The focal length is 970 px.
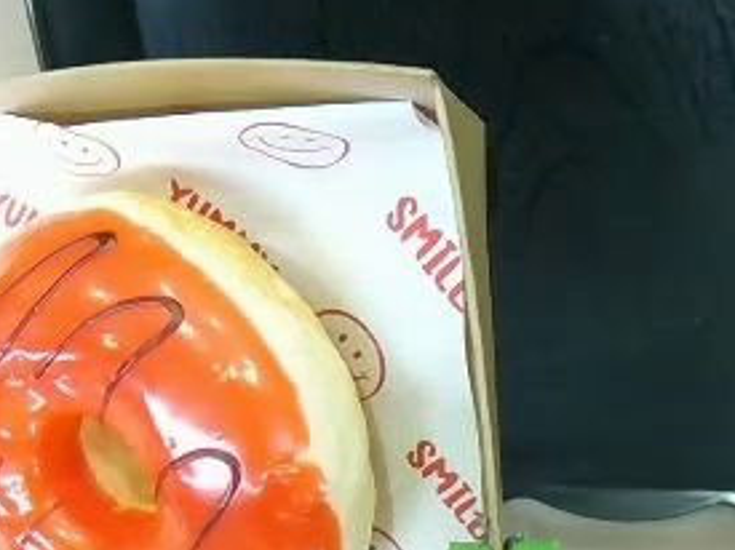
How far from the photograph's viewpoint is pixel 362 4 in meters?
0.239

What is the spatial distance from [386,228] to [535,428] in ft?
0.506

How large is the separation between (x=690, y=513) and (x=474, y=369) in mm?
162

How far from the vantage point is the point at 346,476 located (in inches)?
5.72

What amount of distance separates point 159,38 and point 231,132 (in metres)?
0.130

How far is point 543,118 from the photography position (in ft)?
0.782

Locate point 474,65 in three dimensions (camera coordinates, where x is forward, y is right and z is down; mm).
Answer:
(238, 26, -53)

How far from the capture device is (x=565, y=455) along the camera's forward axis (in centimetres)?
28.4

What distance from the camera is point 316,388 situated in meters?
0.143

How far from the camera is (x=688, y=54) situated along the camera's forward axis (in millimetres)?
219

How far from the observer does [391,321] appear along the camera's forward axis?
150mm

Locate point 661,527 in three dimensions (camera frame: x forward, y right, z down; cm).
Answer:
(28.1, 9.0, 7.8)

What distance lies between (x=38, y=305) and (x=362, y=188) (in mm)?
54

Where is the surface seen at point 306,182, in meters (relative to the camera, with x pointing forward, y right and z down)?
(0.145, -0.009, -0.014)

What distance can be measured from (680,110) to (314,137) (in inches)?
4.74

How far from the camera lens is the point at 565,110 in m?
0.236

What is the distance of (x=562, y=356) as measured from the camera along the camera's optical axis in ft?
0.879

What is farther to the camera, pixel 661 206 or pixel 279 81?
pixel 661 206

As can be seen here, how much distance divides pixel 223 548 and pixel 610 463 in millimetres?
167
